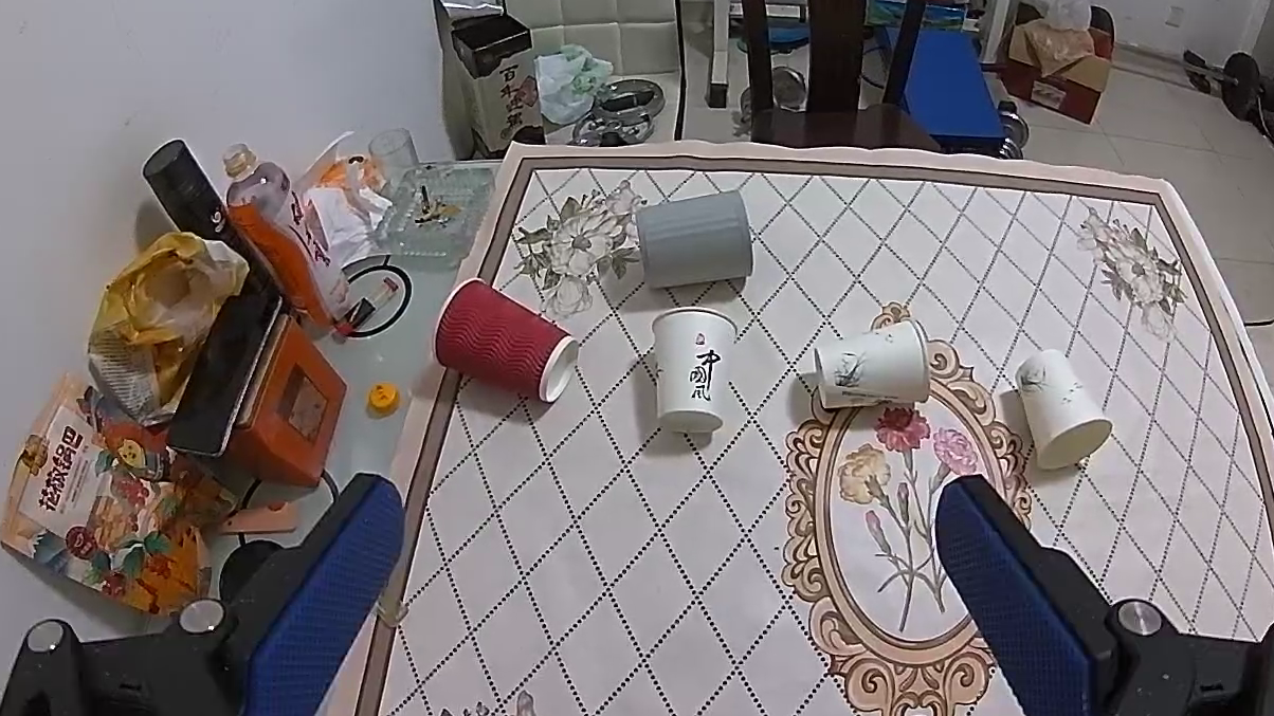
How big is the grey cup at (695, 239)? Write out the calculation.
True size ~ 10.2 cm
Edges: (640, 248), (750, 232)
Apparent size = sqrt((750 - 640)**2 + (248 - 232)**2) = 111 px
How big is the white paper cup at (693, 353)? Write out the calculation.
True size ~ 10.4 cm
Edges: (693, 307), (693, 433)
Apparent size = 433 - 307 = 126 px
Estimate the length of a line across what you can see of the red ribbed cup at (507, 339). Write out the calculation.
True size ~ 7.4 cm
Edges: (489, 382), (522, 304)
Apparent size = sqrt((522 - 489)**2 + (382 - 304)**2) = 85 px
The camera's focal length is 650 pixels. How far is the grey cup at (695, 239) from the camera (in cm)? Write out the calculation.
Depth = focal length * true size / apparent size = 650 * 10.2 / 111 = 59.7 cm
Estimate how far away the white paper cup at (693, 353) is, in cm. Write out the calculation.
Depth = focal length * true size / apparent size = 650 * 10.4 / 126 = 53.7 cm
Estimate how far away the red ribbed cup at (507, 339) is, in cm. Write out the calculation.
Depth = focal length * true size / apparent size = 650 * 7.4 / 85 = 56.6 cm
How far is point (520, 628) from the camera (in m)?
0.443
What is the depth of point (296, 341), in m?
0.511
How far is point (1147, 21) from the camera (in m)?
2.102
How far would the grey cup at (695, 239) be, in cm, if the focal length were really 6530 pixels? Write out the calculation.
Depth = focal length * true size / apparent size = 6530 * 10.2 / 111 = 600.1 cm
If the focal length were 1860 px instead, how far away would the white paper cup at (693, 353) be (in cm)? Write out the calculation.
Depth = focal length * true size / apparent size = 1860 * 10.4 / 126 = 153.5 cm
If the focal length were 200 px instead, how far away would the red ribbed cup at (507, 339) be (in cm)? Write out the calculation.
Depth = focal length * true size / apparent size = 200 * 7.4 / 85 = 17.4 cm
